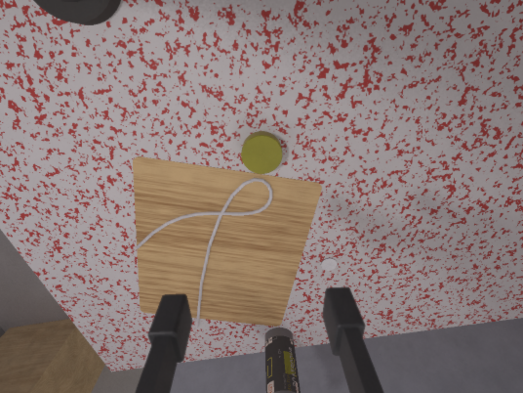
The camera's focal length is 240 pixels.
Fingertips to the cylinder located at (261, 152): how far?
(A) 14.3 in (B) 7.7 in (C) 4.2 in (D) 26.5 in
(B) 7.7 in
Determine the left-right offset of the coin located at (329, 264) from the fingertips.
(A) 4.6 in to the left (B) 4.6 in to the right
(B) 4.6 in to the right
Does the bottle located at (281, 368) appear on the right-hand side relative to the gripper?
(A) No (B) Yes
(B) Yes
Tell me the along-axis distance from the gripper's tips to the bottle located at (281, 368).
(A) 5.6 in (B) 3.6 in (C) 8.8 in
(A) 5.6 in
How far must the fingertips go to be at point (3, 210)?
(A) 17.0 in (B) 7.9 in
(A) 17.0 in
